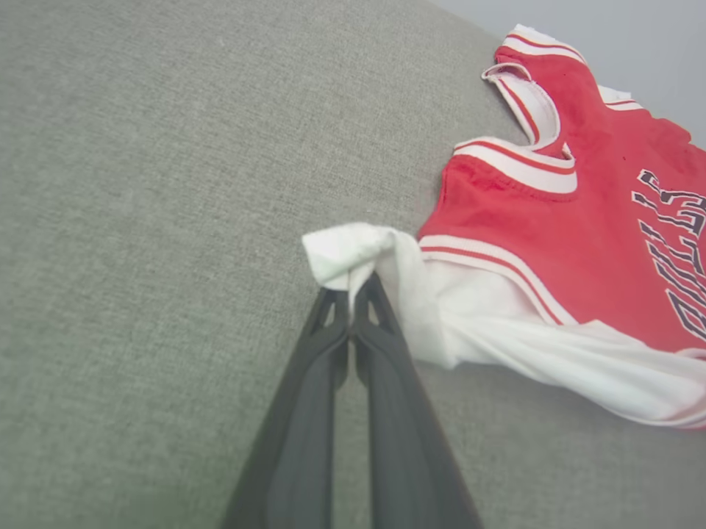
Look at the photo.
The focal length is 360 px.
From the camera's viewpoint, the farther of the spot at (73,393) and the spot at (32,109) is the spot at (32,109).
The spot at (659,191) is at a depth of 267 mm.
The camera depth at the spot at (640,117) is 318 mm.
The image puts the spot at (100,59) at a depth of 169 mm.
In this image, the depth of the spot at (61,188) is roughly 135 mm.
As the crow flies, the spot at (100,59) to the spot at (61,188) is 79 mm.
